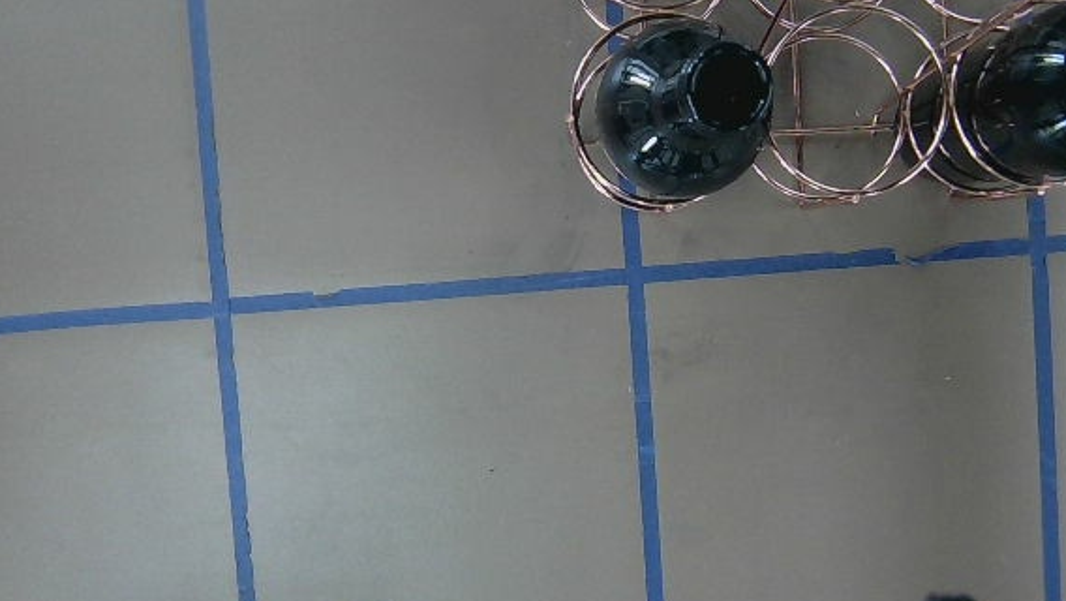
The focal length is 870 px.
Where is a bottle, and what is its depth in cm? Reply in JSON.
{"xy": [682, 92], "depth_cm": 26.3}
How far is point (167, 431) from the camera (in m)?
0.521
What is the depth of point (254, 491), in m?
0.523
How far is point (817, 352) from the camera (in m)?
0.517
